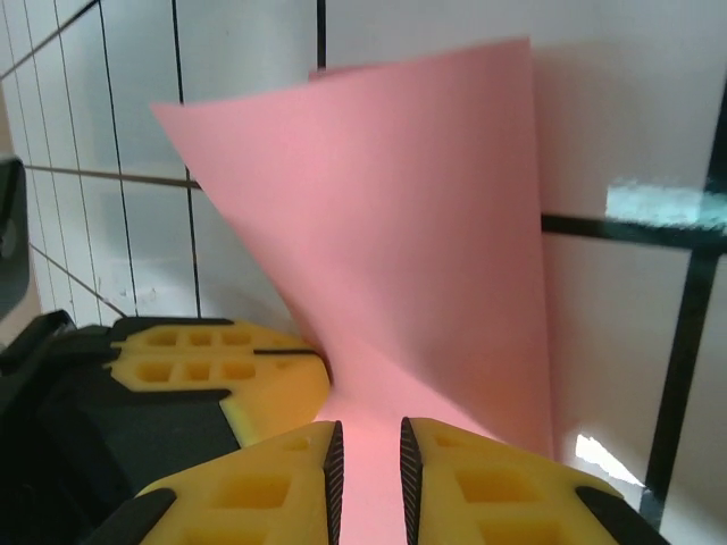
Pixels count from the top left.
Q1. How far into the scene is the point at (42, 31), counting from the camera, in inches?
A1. Approximately 14.0 in

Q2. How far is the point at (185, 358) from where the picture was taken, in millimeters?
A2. Approximately 139 mm

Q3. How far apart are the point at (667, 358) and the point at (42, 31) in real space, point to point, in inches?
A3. Approximately 18.3 in

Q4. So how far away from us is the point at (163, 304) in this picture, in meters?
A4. Approximately 0.263 m

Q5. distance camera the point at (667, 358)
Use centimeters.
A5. Approximately 8.1 cm

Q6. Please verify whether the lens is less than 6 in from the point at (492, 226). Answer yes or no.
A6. Yes

